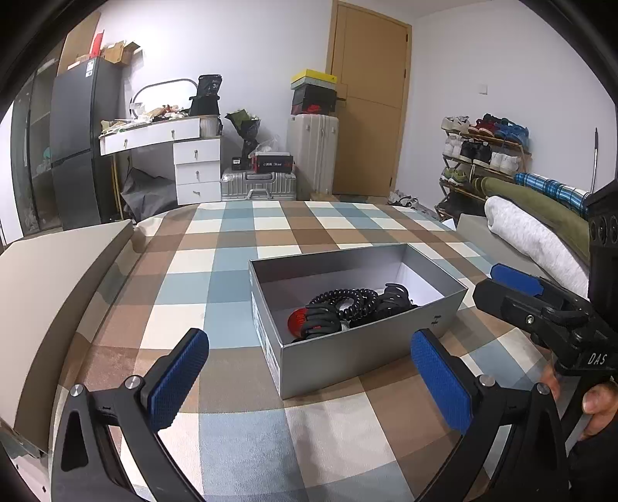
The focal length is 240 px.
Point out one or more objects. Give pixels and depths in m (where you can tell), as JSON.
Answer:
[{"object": "black coiled band", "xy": [348, 301]}, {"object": "checked cloth", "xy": [240, 436], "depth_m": 0.123}, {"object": "silver suitcase", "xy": [259, 185], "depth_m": 1.374}, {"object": "grey box", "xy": [348, 357], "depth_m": 0.153}, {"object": "white dresser", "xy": [193, 162], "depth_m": 1.387}]

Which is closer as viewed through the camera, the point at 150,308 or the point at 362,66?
the point at 150,308

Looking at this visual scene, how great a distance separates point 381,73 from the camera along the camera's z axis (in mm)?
1696

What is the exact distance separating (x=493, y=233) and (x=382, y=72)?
2245mm

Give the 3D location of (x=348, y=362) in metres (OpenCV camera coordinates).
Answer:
(0.028, 0.069, 0.157)

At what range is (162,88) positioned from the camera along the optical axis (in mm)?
1244

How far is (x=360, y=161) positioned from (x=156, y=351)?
236.0 cm

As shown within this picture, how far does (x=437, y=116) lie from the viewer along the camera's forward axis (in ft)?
5.243

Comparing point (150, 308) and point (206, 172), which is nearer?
point (150, 308)

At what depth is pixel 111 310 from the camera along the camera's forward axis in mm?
196

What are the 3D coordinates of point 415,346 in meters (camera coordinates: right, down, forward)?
(0.052, 0.041, 0.104)

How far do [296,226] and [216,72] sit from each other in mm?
1918

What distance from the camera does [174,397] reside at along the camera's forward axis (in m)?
0.067

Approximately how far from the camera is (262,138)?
177.6 centimetres

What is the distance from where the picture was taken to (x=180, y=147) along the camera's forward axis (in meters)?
1.290

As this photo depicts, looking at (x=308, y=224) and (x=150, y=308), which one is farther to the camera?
(x=308, y=224)

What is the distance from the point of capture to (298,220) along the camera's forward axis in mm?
462

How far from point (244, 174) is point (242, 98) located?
866 millimetres
